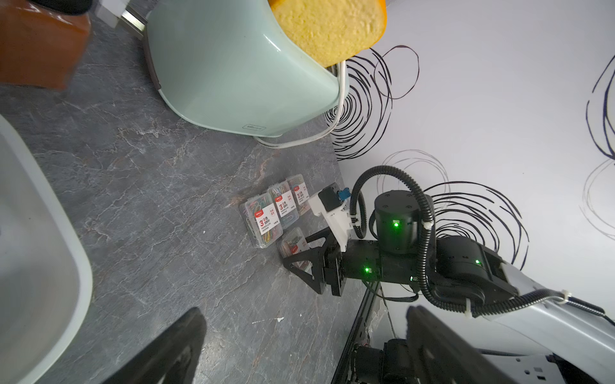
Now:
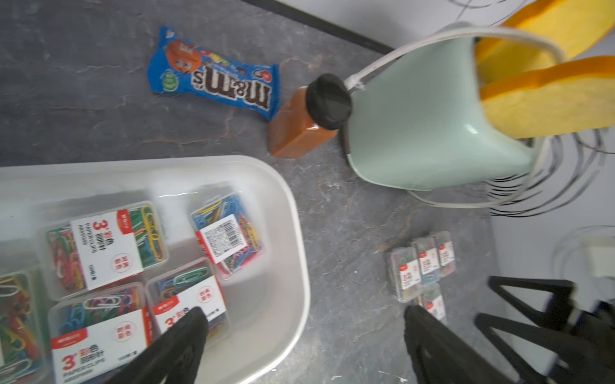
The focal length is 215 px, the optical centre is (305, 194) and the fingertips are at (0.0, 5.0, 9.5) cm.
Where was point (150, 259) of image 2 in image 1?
out of view
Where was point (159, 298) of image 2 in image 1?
out of view
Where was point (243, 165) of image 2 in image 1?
out of view
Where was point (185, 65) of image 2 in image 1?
out of view
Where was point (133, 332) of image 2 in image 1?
out of view
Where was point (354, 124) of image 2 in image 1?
[157, 48]
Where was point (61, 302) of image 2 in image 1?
out of view
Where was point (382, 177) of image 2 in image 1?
[214, 121]
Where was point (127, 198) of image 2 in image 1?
out of view
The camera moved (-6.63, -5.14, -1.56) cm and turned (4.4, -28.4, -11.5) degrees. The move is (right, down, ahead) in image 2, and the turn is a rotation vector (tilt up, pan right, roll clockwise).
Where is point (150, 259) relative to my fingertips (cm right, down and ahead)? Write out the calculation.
In image 1: out of view, so can't triangulate
Depth ≈ 17.0 cm
Right of the camera ≈ -12.2 cm
Down from the camera ≈ 4.8 cm
From the fingertips = (right, down, depth) − fingertips = (-12.2, 4.8, 17.0) − (0.0, 5.0, 9.5) = (-12.2, -0.2, 7.5) cm
Would the fingertips close on that exact spot? no
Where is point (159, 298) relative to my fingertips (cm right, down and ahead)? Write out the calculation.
In image 1: out of view, so can't triangulate
Depth ≈ 16.9 cm
Right of the camera ≈ -11.5 cm
Down from the camera ≈ 7.7 cm
From the fingertips = (right, down, depth) − fingertips = (-11.5, 7.7, 16.9) − (0.0, 5.0, 9.5) = (-11.5, 2.7, 7.4) cm
Would the fingertips close on that exact spot? no
